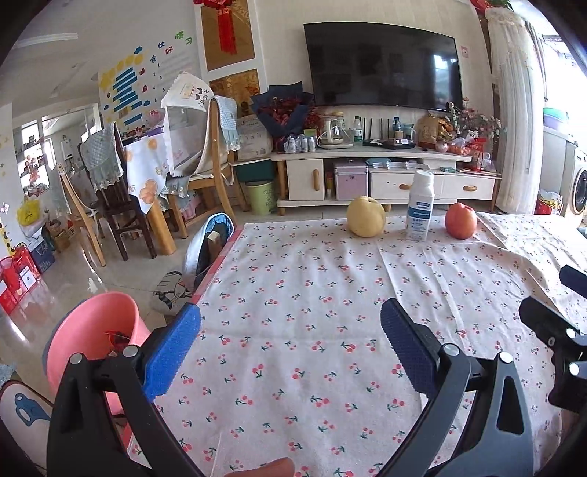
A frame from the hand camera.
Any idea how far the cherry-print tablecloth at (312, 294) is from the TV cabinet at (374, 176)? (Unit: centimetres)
~125 cm
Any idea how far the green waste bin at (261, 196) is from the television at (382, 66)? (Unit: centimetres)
~135 cm
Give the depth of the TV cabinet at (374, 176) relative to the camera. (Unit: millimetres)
~1349 mm
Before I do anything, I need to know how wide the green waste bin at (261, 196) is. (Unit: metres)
~0.19 m
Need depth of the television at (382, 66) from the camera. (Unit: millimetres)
~1152 mm
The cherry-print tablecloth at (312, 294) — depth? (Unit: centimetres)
~32 cm
